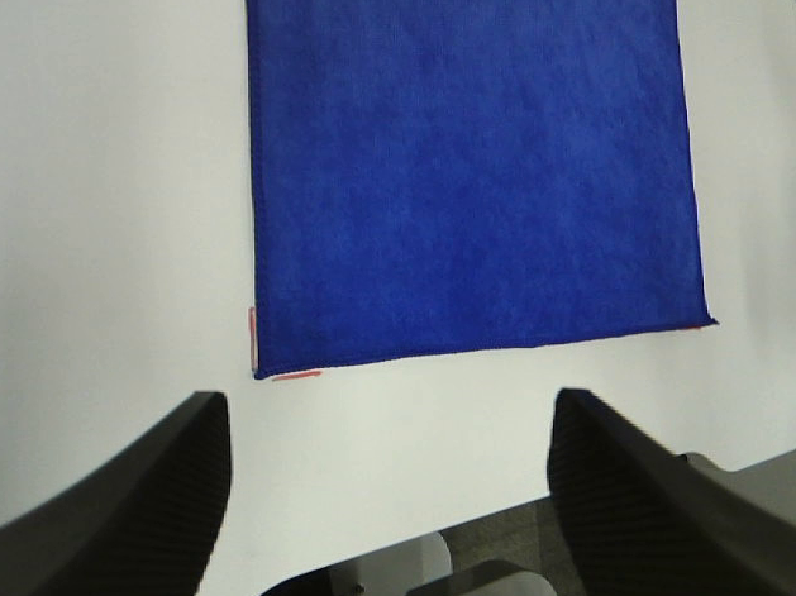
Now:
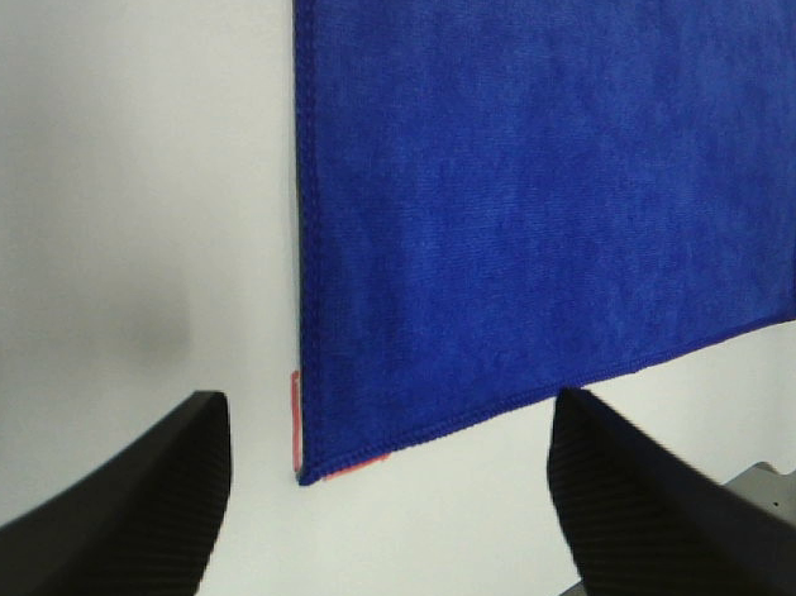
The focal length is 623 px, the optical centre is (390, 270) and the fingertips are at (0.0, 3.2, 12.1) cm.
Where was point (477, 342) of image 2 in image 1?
[386, 305]
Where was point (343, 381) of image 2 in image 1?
[284, 316]
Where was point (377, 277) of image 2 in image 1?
[307, 254]
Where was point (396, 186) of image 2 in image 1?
[318, 200]
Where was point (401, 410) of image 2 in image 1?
[328, 342]
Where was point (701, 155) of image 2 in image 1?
[578, 192]
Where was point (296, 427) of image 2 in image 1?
[253, 342]
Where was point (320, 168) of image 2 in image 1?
[266, 187]
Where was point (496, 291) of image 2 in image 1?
[399, 273]
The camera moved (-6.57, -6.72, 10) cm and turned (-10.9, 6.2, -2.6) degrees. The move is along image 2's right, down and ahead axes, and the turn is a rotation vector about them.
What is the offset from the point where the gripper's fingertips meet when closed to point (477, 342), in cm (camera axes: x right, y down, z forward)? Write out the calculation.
Same point in image 1: (386, 305)
Lens distortion: small
With the camera's turn undone = (386, 305) rotated by (10.9, -6.2, 2.6) degrees = (319, 184)
Shift in x = 319 − 477 = -158 px
Pixels from centre = 319 − 390 = -71 px
Depth = (focal length × move right − pixels from centre × move ahead) ÷ shift = (623 × (-6.57) − (-71) × 10) ÷ (-158) = (-4093.11 − (-710)) ÷ (-158) = -3383.11 ÷ (-158) = 21.4 cm
Right of the camera = (x − centre x) × depth ÷ focal length = (477 − 390) × 21.4 ÷ 623 = 3.0 cm
Down from the camera = (y − centre y) × depth ÷ focal length = (342 − 270) × 21.4 ÷ 623 = 2.5 cm
From the fingertips = (right, down, depth) − fingertips = (3.0, 2.5, 21.4) − (0.0, 3.2, 12.1) = (3.0, -0.7, 9.3) cm
Would closing now pinch that exact spot? no
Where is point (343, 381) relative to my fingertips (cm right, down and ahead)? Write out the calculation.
Same point in image 1: (284, 316)
Lens distortion: small
With the camera's turn undone = (284, 316) rotated by (10.9, -6.2, 2.6) degrees = (213, 190)
Shift in y = 190 − 381 = -191 px
Pixels from centre = 190 − 270 = -80 px
Depth = (focal length × move down − pixels from centre × move ahead) ÷ shift = (623 × (-6.72) − (-80) × 10) ÷ (-191) = (-4186.56 − (-800)) ÷ (-191) = -3386.56 ÷ (-191) = 17.7 cm
Right of the camera = (x − centre x) × depth ÷ focal length = (343 − 390) × 17.7 ÷ 623 = -1.3 cm
Down from the camera = (y − centre y) × depth ÷ focal length = (381 − 270) × 17.7 ÷ 623 = 3.2 cm
From the fingertips = (right, down, depth) − fingertips = (-1.3, 3.2, 17.7) − (0.0, 3.2, 12.1) = (-1.3, 0.0, 5.6) cm
Would closing now pinch that exact spot? no
